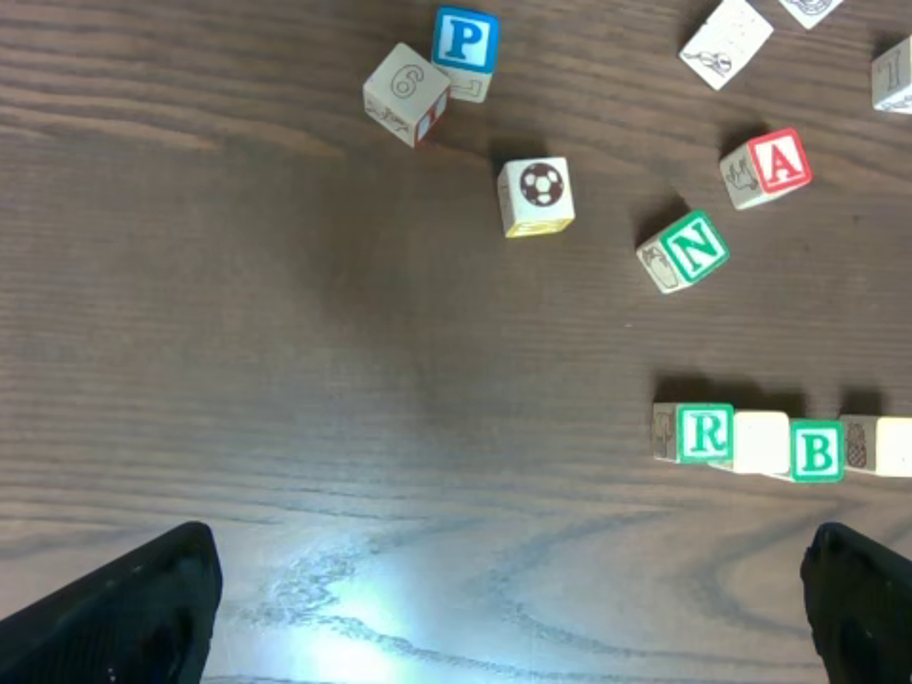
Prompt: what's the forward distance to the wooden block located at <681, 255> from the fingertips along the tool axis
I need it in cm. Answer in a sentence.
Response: For the fingertips to be even with the wooden block located at <681, 255>, the arm must advance 22.2 cm.

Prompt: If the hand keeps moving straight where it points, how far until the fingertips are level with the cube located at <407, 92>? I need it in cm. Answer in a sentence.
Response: Ignoring sideways offset, the cube located at <407, 92> is ahead of the fingertips along the tool axis by 24.0 cm.

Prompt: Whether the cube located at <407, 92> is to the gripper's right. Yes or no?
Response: No

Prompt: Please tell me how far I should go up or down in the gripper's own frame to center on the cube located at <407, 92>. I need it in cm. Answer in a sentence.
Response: The TCP, moving up or down in the gripper's frame to center on the cube located at <407, 92>, needs to go 5.1 cm up.

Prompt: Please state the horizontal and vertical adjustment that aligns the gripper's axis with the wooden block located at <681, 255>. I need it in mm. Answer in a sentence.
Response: The in-plane displacement from the gripper axis to the wooden block located at <681, 255> amounts to 87 mm right and 23 mm down.

